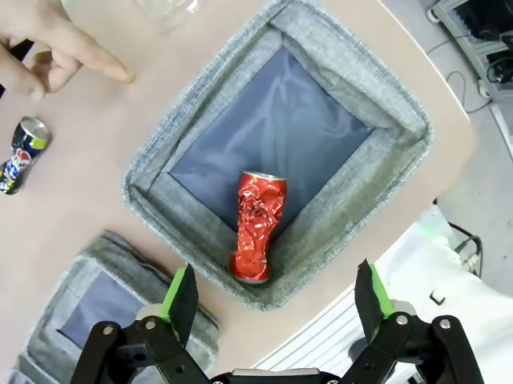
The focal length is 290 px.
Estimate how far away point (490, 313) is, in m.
0.285
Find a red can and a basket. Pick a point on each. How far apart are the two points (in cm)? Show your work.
Red can: pixel (256, 226), depth: about 31.6 cm
Basket: pixel (153, 171), depth: about 31.1 cm
Difference in the image plane: about 13.1 cm
Depth difference = 31.6 - 31.1 = 0.5 cm
Distance = sqrt(difference in the image plane^2 + depth difference^2) = sqrt(13.1^2 + 0.5^2) = 13.1 cm
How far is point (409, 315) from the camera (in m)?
0.095
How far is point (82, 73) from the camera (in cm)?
31.7
